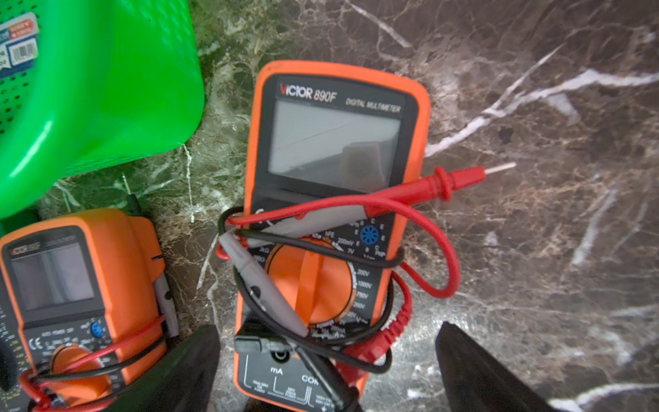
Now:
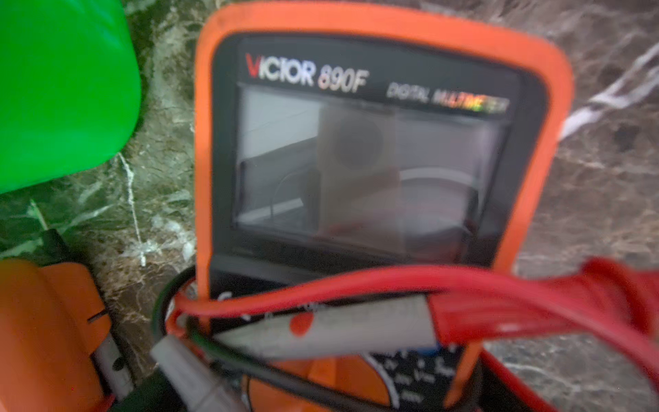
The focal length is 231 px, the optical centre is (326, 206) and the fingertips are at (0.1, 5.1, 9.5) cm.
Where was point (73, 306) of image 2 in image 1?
[144, 245]
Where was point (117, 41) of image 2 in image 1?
[196, 73]
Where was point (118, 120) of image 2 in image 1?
[187, 119]
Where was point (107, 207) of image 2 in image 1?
[171, 181]
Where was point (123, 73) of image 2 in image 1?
[194, 90]
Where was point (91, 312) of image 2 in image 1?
[153, 254]
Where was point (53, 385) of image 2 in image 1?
[133, 293]
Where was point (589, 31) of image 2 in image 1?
[478, 71]
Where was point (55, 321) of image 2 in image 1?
[136, 252]
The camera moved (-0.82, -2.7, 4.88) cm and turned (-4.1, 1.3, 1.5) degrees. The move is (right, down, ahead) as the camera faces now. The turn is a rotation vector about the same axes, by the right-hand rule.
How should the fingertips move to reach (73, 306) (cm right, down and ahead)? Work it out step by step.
Match in image 1: (144, 245)
Lens distortion: small
With the camera's turn undone = (144, 245) rotated by (4.1, -1.3, -1.5) degrees = (138, 234)
Parallax in y = 234 - 306 = -72 px
Pixels from centre = 234 - 206 = 28 px
Depth = (focal length · move down - pixels from centre · move ahead) / parallax = (231 · (-2.7) - 28 · 4.88) / (-72) = (-623.7 - 136.64) / (-72) = -760.34 / (-72) = 10.6 cm
Right of the camera ≈ -11.6 cm
Down from the camera ≈ 4.3 cm
From the fingertips = (right, down, depth) - fingertips = (-11.6, 4.3, 10.6) - (0.1, 5.1, 9.5) = (-11.7, -0.8, 1.1) cm
Between the fingers? no
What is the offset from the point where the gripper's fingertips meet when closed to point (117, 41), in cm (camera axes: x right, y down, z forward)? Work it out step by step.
Match in image 1: (196, 73)
Lens distortion: small
With the camera's turn undone = (196, 73) rotated by (4.1, -1.3, -1.5) degrees = (179, 52)
Parallax in x = 179 - 117 = 62 px
Pixels from centre = 179 - 326 = -147 px
Depth = (focal length · move right - pixels from centre · move ahead) / parallax = (231 · (-0.82) - (-147) · 4.88) / 62 = (-189.42 - (-717.36)) / 62 = 527.94 / 62 = 8.5 cm
Right of the camera ≈ -7.7 cm
Down from the camera ≈ -5.7 cm
From the fingertips = (right, down, depth) - fingertips = (-7.7, -5.7, 8.5) - (0.1, 5.1, 9.5) = (-7.8, -10.8, -1.0) cm
Between the fingers? no
